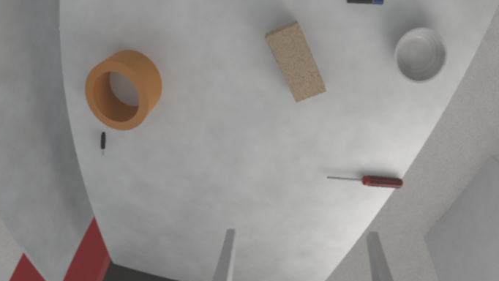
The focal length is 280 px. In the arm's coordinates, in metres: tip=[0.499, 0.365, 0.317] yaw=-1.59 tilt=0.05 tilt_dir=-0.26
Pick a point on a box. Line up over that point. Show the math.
Box: at (295, 61)
Where the gripper would land: (294, 73)
Error right in the picture ≈ 0.002 m
Error up in the picture ≈ 0.015 m
Picture right, in the arm's axes = (cos(yaw), sin(yaw)) = (cos(-1.59), sin(-1.59)) = (-0.019, -1.000)
Picture up, in the arm's axes = (-sin(yaw), cos(yaw)) = (1.000, -0.019)
Move = error right × picture right + error up × picture up = 0.002 × (-0.019, -1.000) + 0.015 × (1.000, -0.019) = (0.015, -0.002) m
New position = tip + move = (0.499, 0.365) + (0.015, -0.002) = (0.514, 0.363) m
Length of the move = √(0.015² + (-0.002)²) = 0.015 m
Already lined up (within 0.02 m)? 0.015 < 0.02, so yes
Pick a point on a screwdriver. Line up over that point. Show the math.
Screwdriver: at (376, 181)
Where the gripper would land: (294, 73)
Error right in the picture ≈ 0.146 m
Error up in the picture ≈ -0.181 m
Picture right, in the arm's axes = (cos(yaw), sin(yaw)) = (cos(-1.59), sin(-1.59)) = (-0.019, -1.000)
Picture up, in the arm's axes = (-sin(yaw), cos(yaw)) = (1.000, -0.019)
Move = error right × picture right + error up × picture up = 0.146 × (-0.019, -1.000) + (-0.181) × (1.000, -0.019) = (-0.184, -0.143) m
New position = tip + move = (0.499, 0.365) + (-0.184, -0.143) = (0.315, 0.222) m
Length of the move = √((-0.184)² + (-0.143)²) = 0.233 m
Already lined up (within 0.02 m)? 0.233 ≥ 0.02, so no
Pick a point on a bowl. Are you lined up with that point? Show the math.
Bowl: at (421, 55)
Where the gripper would land: (294, 73)
Error right in the picture ≈ 0.169 m
Error up in the picture ≈ 0.034 m
Picture right, in the arm's axes = (cos(yaw), sin(yaw)) = (cos(-1.59), sin(-1.59)) = (-0.019, -1.000)
Picture up, in the arm's axes = (-sin(yaw), cos(yaw)) = (1.000, -0.019)
Move = error right × picture right + error up × picture up = 0.169 × (-0.019, -1.000) + 0.034 × (1.000, -0.019) = (0.031, -0.170) m
New position = tip + move = (0.499, 0.365) + (0.031, -0.170) = (0.530, 0.195) m
Length of the move = √(0.031² + (-0.170)²) = 0.173 m
Lined up (within 0.02 m)? 0.173 ≥ 0.02, so no
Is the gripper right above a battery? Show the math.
Battery: at (366, 1)
Where the gripper would land: (294, 73)
Error right in the picture ≈ 0.081 m
Error up in the picture ≈ 0.095 m
Picture right, in the arm's axes = (cos(yaw), sin(yaw)) = (cos(-1.59), sin(-1.59)) = (-0.019, -1.000)
Picture up, in the arm's axes = (-sin(yaw), cos(yaw)) = (1.000, -0.019)
Move = error right × picture right + error up × picture up = 0.081 × (-0.019, -1.000) + 0.095 × (1.000, -0.019) = (0.093, -0.083) m
New position = tip + move = (0.499, 0.365) + (0.093, -0.083) = (0.592, 0.282) m
Length of the move = √(0.093² + (-0.083)²) = 0.125 m
Lined up (within 0.02 m)? 0.125 ≥ 0.02, so no
